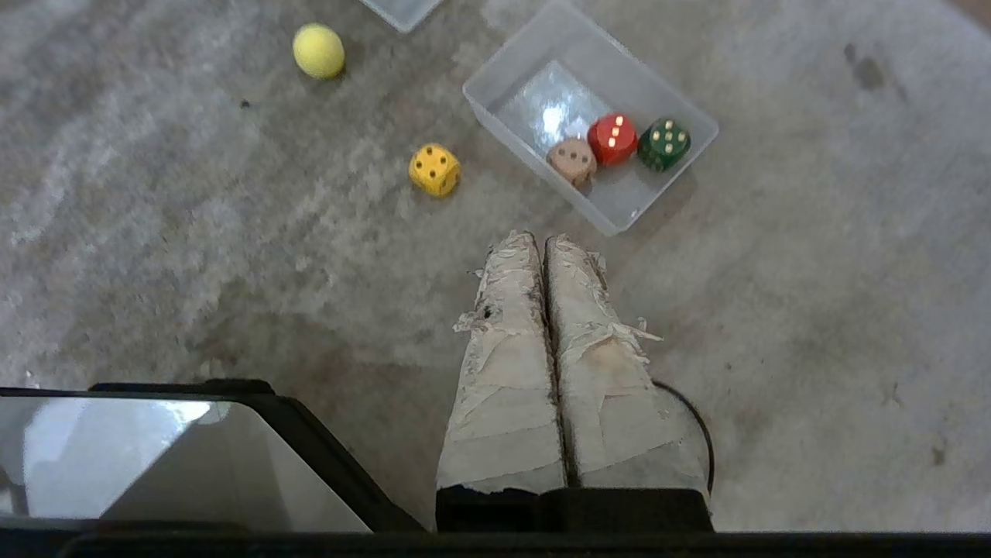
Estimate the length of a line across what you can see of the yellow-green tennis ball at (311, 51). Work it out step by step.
True size: about 6.5 cm
Endpoints: (293, 51), (344, 51)
Size in pixels = 344 - 293 = 51 px
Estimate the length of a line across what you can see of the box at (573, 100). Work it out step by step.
True size: about 27.8 cm
Endpoints: (507, 41), (668, 185)
Size in pixels = sqrt((668 - 507)^2 + (185 - 41)^2) = 216 px
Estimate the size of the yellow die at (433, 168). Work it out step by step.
True size: about 6.3 cm
Endpoints: (414, 154), (455, 185)
Size in pixels = sqrt((455 - 414)^2 + (185 - 154)^2) = 51 px
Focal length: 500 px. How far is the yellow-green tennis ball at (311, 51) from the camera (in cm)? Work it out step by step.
Distance from the camera = focal length * true size / size in pixels = 500 * 6.5 / 51 = 63.7 cm
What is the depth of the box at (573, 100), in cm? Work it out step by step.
Distance from the camera = focal length * true size / size in pixels = 500 * 27.8 / 216 = 64.4 cm
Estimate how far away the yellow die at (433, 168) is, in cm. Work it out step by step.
Distance from the camera = focal length * true size / size in pixels = 500 * 6.3 / 51 = 61.8 cm
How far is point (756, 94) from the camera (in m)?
0.67
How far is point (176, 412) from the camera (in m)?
0.38
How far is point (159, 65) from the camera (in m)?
0.72
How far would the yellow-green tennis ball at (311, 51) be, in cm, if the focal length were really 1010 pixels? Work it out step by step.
Distance from the camera = focal length * true size / size in pixels = 1010 * 6.5 / 51 = 128.7 cm
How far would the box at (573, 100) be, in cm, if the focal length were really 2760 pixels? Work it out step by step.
Distance from the camera = focal length * true size / size in pixels = 2760 * 27.8 / 216 = 355.2 cm
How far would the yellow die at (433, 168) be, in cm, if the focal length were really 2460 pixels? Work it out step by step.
Distance from the camera = focal length * true size / size in pixels = 2460 * 6.3 / 51 = 303.9 cm
